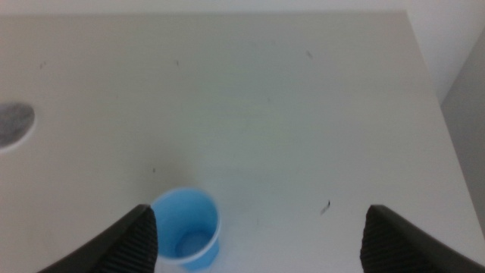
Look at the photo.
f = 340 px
In this image, how far are the gripper's fingertips from the cup in mm? Just the number.
245

